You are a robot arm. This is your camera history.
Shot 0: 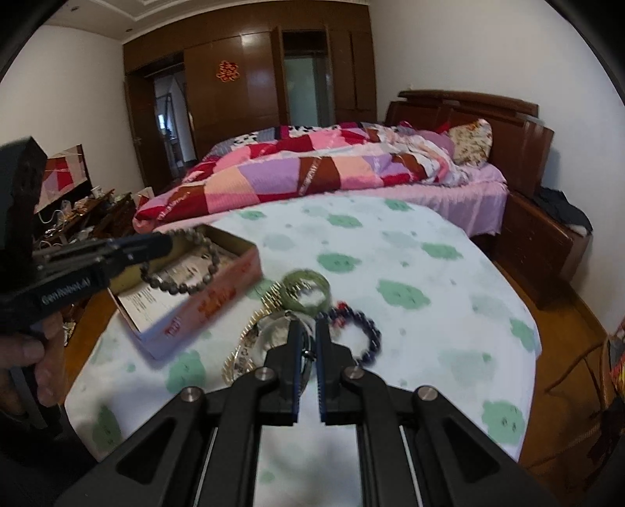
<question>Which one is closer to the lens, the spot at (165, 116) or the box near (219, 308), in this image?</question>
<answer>the box near (219, 308)</answer>
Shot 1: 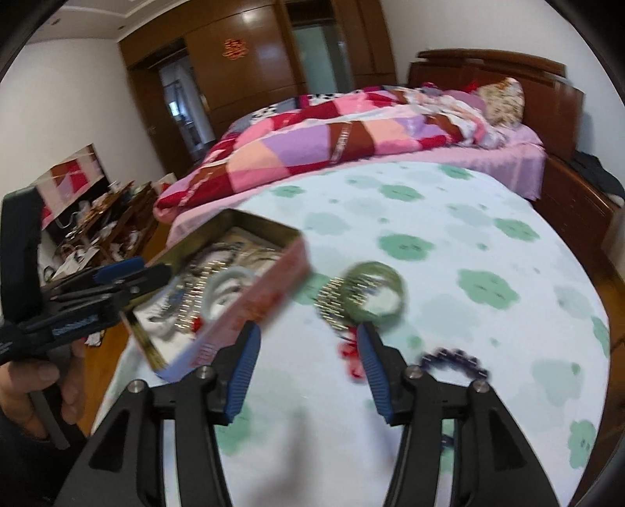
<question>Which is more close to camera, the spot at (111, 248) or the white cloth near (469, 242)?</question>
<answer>the white cloth near (469, 242)</answer>
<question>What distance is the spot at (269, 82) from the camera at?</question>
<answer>2.36 metres</answer>
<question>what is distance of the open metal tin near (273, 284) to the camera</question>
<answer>0.22 metres</answer>
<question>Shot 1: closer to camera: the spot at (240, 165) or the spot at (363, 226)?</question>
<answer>the spot at (363, 226)</answer>
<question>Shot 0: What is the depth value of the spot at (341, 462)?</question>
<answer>0.13 metres</answer>
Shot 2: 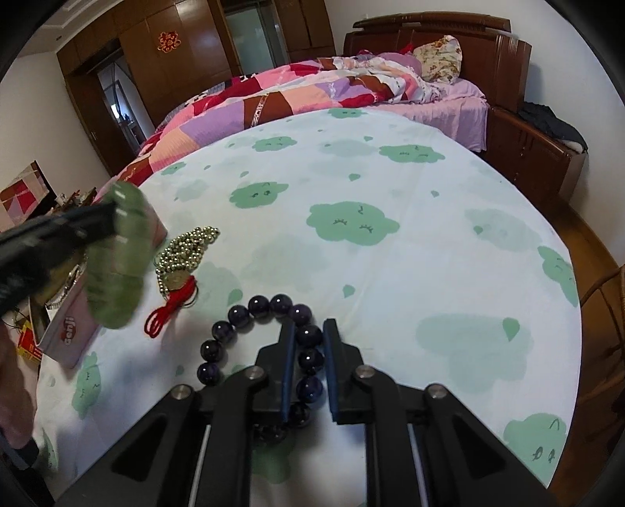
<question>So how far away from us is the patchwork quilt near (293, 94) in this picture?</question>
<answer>0.76 metres</answer>
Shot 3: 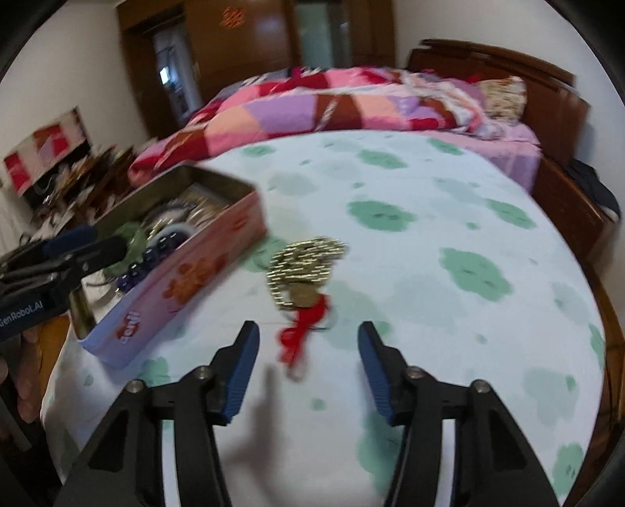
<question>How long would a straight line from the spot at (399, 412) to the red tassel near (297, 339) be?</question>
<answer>0.09 metres</answer>
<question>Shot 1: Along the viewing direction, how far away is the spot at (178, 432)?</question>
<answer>0.04 metres</answer>
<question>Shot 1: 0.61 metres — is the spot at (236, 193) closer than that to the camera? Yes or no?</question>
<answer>no</answer>
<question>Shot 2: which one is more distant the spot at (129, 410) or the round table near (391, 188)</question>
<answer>the round table near (391, 188)</answer>
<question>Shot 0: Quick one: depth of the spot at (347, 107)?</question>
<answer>2.75 metres</answer>
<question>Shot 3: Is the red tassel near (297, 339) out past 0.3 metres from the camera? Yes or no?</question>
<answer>no</answer>
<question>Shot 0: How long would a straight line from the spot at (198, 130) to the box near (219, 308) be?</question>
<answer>3.32 metres</answer>
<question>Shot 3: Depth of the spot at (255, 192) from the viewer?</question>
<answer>0.19 metres</answer>
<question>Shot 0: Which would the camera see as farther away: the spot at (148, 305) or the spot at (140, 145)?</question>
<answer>the spot at (140, 145)</answer>
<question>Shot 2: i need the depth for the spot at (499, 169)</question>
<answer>0.87 metres</answer>
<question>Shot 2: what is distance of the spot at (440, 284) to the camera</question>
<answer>0.12 metres</answer>
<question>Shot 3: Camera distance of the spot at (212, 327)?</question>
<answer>0.16 metres</answer>
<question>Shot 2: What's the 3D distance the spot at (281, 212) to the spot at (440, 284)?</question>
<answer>0.14 metres</answer>
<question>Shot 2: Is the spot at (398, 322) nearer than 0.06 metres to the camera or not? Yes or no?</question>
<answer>no</answer>
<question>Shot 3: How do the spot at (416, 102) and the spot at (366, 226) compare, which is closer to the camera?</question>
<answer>the spot at (366, 226)</answer>
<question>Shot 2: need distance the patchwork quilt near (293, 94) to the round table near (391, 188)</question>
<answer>0.84 metres</answer>
